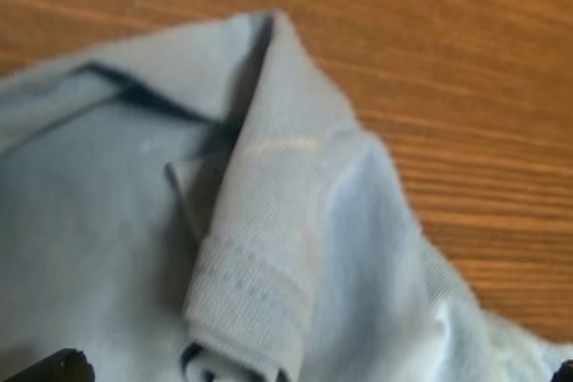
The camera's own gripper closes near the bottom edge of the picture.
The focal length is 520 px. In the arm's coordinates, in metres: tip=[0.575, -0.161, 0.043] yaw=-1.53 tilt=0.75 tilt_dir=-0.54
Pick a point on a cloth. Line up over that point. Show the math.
Cloth: at (138, 209)
Spot straight below the gripper: (287, 366)
Offset right in the picture ≈ -0.028 m
Offset up in the picture ≈ 0.034 m
Picture right, in the arm's axes = (cos(yaw), sin(yaw)) = (cos(-1.53), sin(-1.53)) = (0.041, -0.999)
Picture up, in the arm's axes = (-sin(yaw), cos(yaw)) = (0.999, 0.041)
Move = offset right * picture right + offset up * picture up = -0.028 * (0.041, -0.999) + 0.034 * (0.999, 0.041) = (0.033, 0.029) m
New position = tip + move = (0.575, -0.161) + (0.033, 0.029) = (0.608, -0.132) m
Length of the move = sqrt(0.033^2 + 0.029^2) = 0.044 m
Lined up before moving (within 0.02 m)? 0.044 >= 0.02, so no
